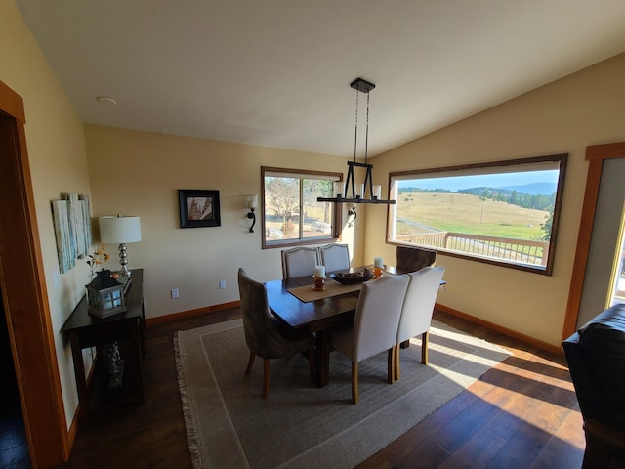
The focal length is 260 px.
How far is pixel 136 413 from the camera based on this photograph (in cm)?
192

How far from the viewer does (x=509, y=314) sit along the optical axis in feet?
10.2

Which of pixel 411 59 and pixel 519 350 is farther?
pixel 519 350

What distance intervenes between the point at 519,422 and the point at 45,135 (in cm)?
378

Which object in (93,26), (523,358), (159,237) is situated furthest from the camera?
(159,237)

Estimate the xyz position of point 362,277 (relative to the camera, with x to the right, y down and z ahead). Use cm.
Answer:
(51, 44, 262)

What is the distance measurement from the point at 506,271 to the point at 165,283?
419cm

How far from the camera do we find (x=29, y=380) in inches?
56.4

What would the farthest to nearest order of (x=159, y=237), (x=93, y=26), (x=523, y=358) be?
(x=159, y=237), (x=523, y=358), (x=93, y=26)

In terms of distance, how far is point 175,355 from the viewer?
2617 mm

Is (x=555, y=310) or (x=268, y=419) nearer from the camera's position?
(x=268, y=419)

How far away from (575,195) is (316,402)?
3.13m

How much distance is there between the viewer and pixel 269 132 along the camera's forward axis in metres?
3.31

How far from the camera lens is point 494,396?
212 cm

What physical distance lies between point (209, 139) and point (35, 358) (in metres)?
2.70

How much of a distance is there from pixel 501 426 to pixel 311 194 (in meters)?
3.52

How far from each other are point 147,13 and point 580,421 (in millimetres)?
3909

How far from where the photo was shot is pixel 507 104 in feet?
9.89

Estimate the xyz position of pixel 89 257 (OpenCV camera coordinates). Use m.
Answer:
(-2.08, 0.21, 2.42)

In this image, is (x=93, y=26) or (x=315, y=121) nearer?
(x=93, y=26)

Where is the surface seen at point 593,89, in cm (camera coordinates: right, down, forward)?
(264, -136, 244)

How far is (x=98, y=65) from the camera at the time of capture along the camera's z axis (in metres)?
1.86

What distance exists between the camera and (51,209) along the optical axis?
1.67 metres
